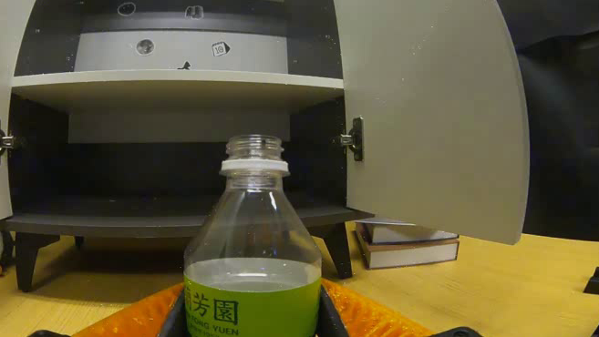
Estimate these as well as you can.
Along the camera's viewing axis, the bottle at (253,333) is 9.2 centimeters out.
Relative to the point at (486,175), the point at (98,80) is further back by 5.0 centimeters.
The camera sees the point at (414,51) at a depth of 25.7 centimeters.
Of the point at (390,299) and the point at (229,111), the camera is farther from the point at (229,111).
The depth of the point at (316,93) is 39.9 centimeters.
